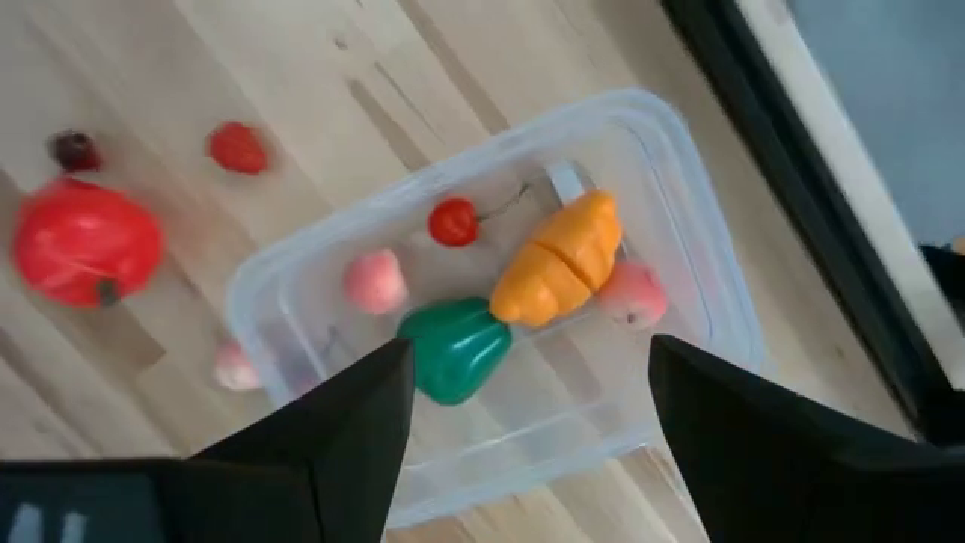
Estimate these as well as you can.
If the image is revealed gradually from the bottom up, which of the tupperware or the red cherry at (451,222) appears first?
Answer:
the tupperware
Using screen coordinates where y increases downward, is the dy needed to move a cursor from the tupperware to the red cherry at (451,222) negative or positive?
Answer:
negative
